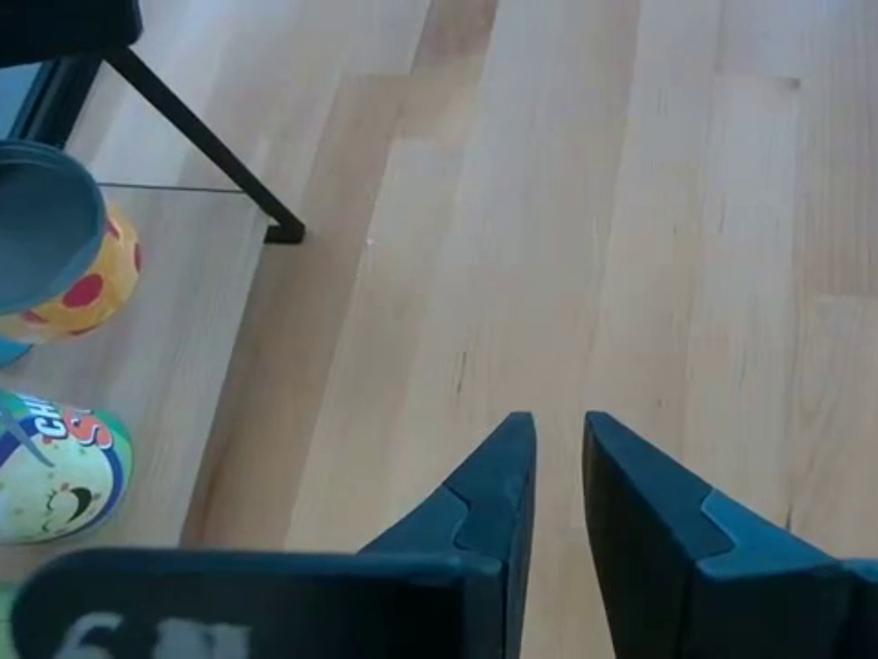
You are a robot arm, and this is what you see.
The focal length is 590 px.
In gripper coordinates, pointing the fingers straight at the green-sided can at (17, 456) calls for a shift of 19.2 cm left and 6.2 cm down.
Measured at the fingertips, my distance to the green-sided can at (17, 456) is 22.2 cm.
